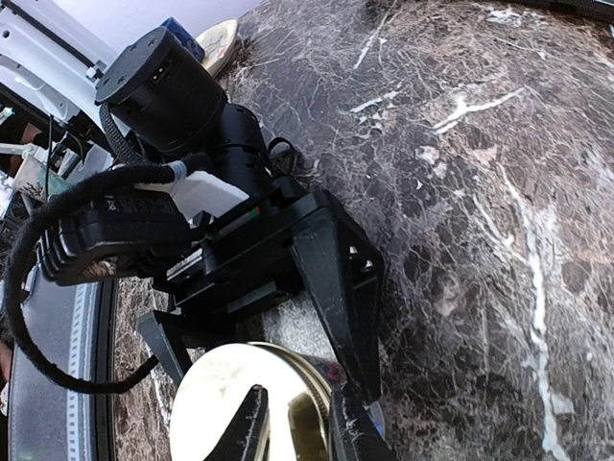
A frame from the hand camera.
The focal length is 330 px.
Comparing the spot at pixel (516, 96) with the spot at pixel (122, 421), the object at greater depth is the spot at pixel (122, 421).
The spot at pixel (249, 28) lies at roughly 0.447m from the camera.
Between the spot at pixel (427, 132) and the spot at pixel (96, 373), the greater distance from the camera belongs to the spot at pixel (96, 373).
The vector from the spot at pixel (96, 373) to the spot at pixel (249, 28) has a length of 0.519m.
Of the spot at pixel (424, 440) and the spot at pixel (76, 84), the one in front from the camera's view is the spot at pixel (424, 440).
Between the spot at pixel (516, 96) and the spot at pixel (427, 132), the distance is 0.067m.
